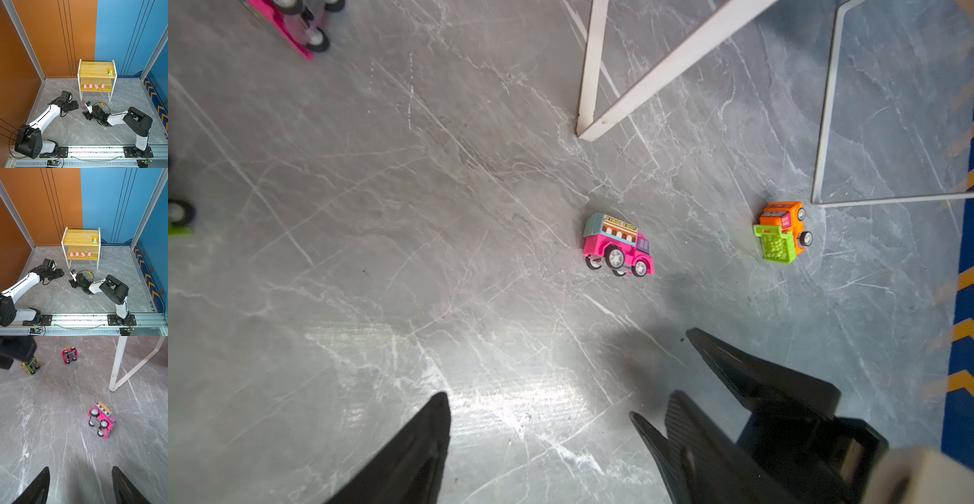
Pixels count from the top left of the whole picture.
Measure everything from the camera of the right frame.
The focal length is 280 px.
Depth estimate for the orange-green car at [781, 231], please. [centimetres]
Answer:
25.5 centimetres
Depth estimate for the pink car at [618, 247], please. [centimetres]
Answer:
18.8 centimetres
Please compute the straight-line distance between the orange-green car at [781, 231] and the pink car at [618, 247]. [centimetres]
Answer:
17.6 centimetres
